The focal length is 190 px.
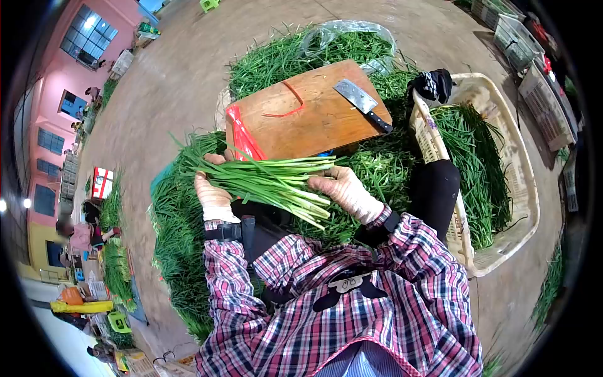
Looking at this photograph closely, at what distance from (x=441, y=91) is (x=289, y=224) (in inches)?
31.13

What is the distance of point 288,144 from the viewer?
63.7 cm

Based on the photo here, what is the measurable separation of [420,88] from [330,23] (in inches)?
25.13

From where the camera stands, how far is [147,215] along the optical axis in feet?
3.866

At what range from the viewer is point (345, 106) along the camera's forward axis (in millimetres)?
621

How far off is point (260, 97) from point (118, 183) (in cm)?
192.6

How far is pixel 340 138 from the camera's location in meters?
0.594

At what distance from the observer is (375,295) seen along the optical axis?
22.8cm

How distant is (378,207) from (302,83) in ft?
1.917

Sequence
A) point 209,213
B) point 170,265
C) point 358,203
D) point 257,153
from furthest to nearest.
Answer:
point 170,265, point 257,153, point 209,213, point 358,203

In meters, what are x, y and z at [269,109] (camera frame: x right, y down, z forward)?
(-0.105, -0.261, 0.704)

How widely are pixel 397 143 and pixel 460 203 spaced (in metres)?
0.409

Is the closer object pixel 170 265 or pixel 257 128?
pixel 257 128

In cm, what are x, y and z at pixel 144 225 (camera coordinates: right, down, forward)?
(-124.2, 39.1, 117.1)

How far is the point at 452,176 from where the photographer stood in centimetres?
32.5

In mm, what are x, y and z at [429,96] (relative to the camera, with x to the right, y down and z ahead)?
(426, -261, 470)

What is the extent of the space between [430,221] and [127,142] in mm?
2561

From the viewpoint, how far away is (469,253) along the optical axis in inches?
13.70

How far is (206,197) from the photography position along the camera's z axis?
0.350 m

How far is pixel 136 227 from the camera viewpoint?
1192 mm

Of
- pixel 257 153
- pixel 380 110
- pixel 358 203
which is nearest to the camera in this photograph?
pixel 358 203

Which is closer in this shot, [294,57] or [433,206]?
[433,206]

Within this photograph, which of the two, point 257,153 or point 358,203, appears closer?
point 358,203
